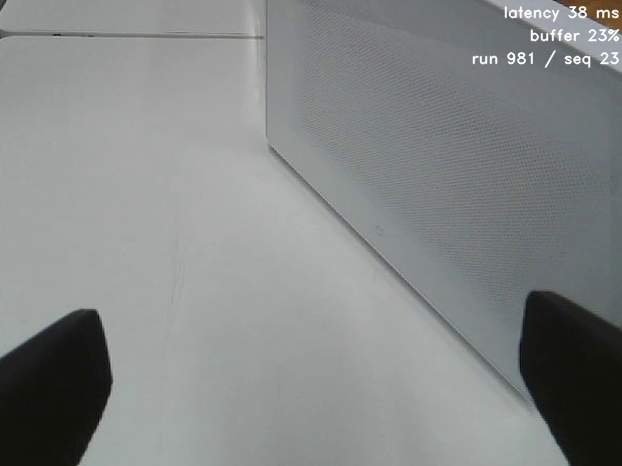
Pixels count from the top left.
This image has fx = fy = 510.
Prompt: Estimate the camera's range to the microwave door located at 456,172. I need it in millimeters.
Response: 332

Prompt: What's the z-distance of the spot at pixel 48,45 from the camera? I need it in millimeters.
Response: 651

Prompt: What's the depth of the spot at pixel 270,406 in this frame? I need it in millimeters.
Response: 377

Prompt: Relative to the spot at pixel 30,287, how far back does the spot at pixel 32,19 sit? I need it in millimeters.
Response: 254

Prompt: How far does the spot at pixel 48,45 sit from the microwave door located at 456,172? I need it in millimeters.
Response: 568

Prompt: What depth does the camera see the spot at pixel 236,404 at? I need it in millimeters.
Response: 377

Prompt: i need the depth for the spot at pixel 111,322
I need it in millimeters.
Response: 413

